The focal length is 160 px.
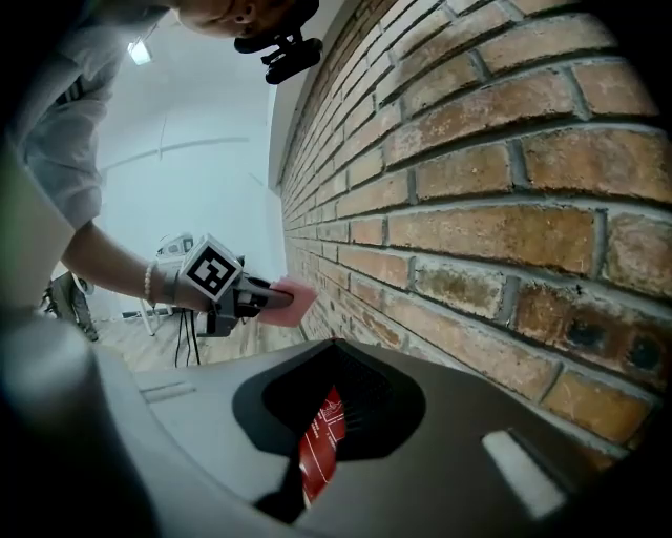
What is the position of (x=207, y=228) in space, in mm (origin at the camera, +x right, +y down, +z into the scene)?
(-1558, -426, 1588)

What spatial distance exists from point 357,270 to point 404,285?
13.4 centimetres

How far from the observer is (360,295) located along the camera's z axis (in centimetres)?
33.9

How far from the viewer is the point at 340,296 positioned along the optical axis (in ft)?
1.451

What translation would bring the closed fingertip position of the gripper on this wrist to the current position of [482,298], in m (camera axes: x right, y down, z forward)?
(0.147, -0.019, 0.013)

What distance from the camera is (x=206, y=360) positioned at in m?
0.903

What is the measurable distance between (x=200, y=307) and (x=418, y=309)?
0.338m

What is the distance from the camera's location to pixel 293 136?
0.827 m

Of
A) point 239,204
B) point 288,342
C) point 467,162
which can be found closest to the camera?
point 467,162

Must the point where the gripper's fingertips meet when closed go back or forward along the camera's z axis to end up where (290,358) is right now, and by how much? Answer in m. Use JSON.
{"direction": "back", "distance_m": 0.030}

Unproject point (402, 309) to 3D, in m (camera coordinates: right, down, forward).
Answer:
(0.100, 0.069, 0.226)

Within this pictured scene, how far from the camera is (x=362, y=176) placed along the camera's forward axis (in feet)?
0.906

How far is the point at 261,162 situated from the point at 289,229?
3.921 ft

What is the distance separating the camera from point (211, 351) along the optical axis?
101.9cm

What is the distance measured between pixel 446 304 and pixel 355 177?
0.278m

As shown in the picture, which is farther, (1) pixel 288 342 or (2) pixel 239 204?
(2) pixel 239 204

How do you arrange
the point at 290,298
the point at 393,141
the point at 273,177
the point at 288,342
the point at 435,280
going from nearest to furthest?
the point at 435,280 → the point at 393,141 → the point at 290,298 → the point at 288,342 → the point at 273,177

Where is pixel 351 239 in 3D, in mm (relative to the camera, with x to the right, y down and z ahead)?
(33, -56, 352)

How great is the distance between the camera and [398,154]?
19.1 cm

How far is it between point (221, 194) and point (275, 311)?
80.22 inches

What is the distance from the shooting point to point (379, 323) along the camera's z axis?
0.284m

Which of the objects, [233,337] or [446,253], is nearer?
[446,253]

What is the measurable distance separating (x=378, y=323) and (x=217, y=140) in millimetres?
2588

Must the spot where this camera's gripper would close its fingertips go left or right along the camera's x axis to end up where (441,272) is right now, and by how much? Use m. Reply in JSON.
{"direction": "right", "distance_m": 0.127}

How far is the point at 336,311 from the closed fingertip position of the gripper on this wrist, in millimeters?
391

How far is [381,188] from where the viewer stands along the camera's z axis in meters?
0.236

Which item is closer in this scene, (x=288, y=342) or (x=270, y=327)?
(x=288, y=342)
